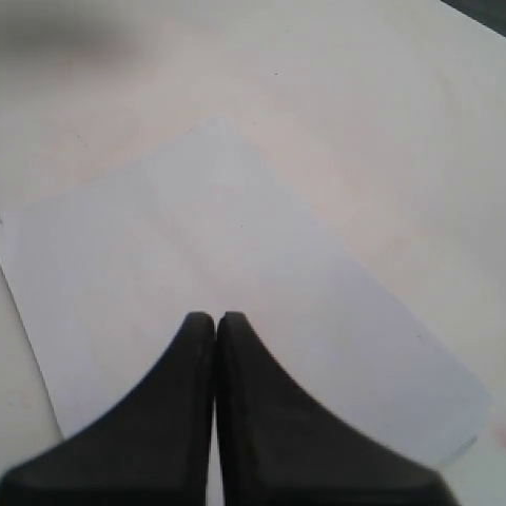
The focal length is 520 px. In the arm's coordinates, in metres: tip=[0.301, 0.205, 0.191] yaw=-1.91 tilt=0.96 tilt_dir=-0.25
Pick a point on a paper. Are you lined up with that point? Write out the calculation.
Paper: at (191, 227)
Where the gripper would land if lowered straight down: (243, 499)
Gap right in the picture ≈ -0.034 m
Gap up in the picture ≈ 0.186 m
Picture right, in the arm's axes = (cos(yaw), sin(yaw)) = (cos(-1.91), sin(-1.91)) = (-0.333, -0.943)
Picture up, in the arm's axes = (-sin(yaw), cos(yaw)) = (0.943, -0.333)
Move = gap right · picture right + gap up · picture up = -0.034 · (-0.333, -0.943) + 0.186 · (0.943, -0.333) = (0.187, -0.030) m
Target = tip + move = (0.301, 0.205) + (0.187, -0.030) = (0.488, 0.175) m
Length of the move = √(0.187² + (-0.030)²) = 0.189 m
Lined up (within 0.02 m)? 0.189 ≥ 0.02, so no
